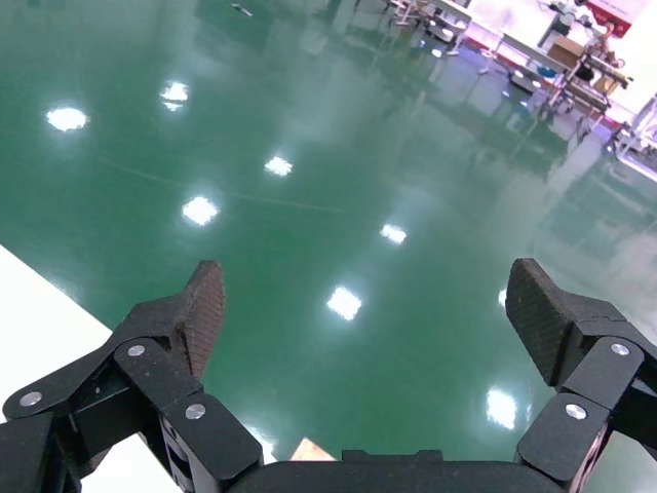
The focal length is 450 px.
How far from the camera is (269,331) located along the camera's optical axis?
65.7 centimetres

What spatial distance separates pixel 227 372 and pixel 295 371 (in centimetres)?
9.4

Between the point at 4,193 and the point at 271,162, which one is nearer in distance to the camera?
the point at 4,193

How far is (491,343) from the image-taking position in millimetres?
803

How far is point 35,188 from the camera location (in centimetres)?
68.7

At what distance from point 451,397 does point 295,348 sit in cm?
25.6

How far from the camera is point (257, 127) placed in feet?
3.354

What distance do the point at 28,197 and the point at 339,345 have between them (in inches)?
20.16

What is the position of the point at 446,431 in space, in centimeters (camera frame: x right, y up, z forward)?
(17.1, -26.9, 64.1)

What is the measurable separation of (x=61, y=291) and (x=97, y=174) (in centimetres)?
24.5

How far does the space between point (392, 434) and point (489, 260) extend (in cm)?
51.2

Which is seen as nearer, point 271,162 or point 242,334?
point 242,334

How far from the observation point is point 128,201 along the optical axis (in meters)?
0.736

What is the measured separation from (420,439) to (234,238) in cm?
42.7

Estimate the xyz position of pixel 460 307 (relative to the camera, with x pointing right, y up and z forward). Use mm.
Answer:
(250, -116, 839)

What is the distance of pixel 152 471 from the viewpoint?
1.568 feet

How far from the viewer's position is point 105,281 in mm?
621

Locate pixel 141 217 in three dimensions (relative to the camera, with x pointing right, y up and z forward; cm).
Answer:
(-29.9, 4.7, 72.3)

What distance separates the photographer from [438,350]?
2.447ft

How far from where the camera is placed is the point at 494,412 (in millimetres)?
694
